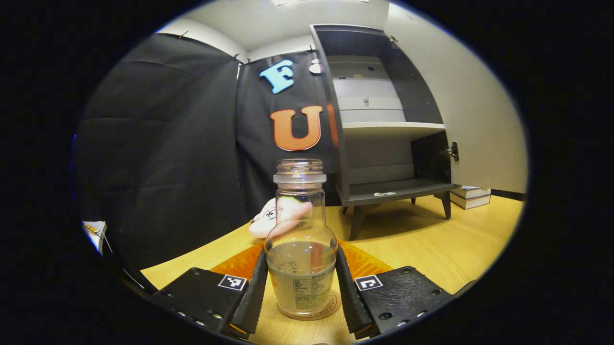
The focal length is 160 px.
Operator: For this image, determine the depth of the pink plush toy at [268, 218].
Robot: 42.4 centimetres
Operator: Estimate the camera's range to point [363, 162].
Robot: 59.6 centimetres
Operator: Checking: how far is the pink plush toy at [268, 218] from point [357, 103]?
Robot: 62.9 centimetres
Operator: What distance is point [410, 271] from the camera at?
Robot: 5.7 centimetres
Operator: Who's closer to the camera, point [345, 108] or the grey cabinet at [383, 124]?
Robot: the grey cabinet at [383, 124]
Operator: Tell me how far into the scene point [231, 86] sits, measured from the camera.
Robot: 83.7 centimetres
